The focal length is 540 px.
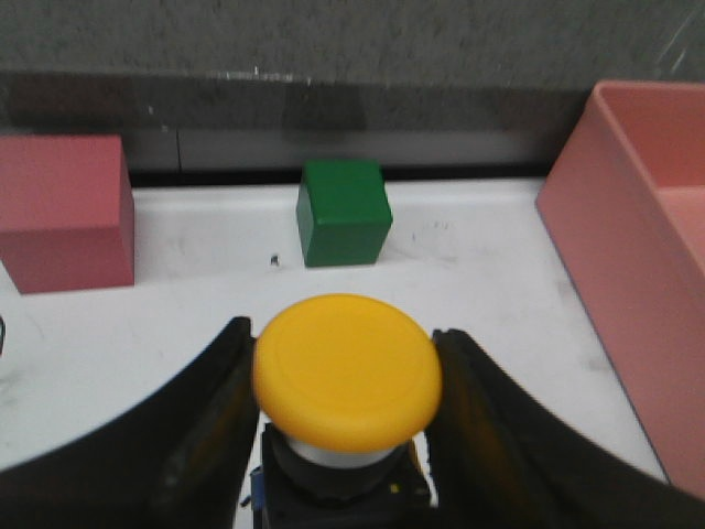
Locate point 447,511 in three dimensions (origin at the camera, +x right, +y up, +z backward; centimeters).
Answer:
(1.8, -5.1, -10.1)

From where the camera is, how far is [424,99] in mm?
342

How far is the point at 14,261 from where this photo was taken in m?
0.279

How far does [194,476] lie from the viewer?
0.074 m

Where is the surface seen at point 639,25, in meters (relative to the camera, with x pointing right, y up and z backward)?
(0.227, 0.170, -0.432)

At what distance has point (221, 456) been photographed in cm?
8.9

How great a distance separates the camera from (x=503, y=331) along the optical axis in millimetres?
350

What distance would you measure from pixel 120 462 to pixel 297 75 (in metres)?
0.274

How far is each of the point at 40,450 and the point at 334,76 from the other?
0.247 meters

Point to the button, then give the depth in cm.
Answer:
[347,376], 9.7 cm

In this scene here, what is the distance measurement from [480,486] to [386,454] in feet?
0.071

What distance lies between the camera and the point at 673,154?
422 millimetres

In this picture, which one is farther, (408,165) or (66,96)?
(408,165)

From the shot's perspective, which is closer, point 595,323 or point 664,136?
point 595,323

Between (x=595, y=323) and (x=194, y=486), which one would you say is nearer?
(x=194, y=486)

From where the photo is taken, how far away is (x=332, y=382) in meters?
0.095

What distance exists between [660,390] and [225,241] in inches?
10.72

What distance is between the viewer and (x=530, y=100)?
359mm
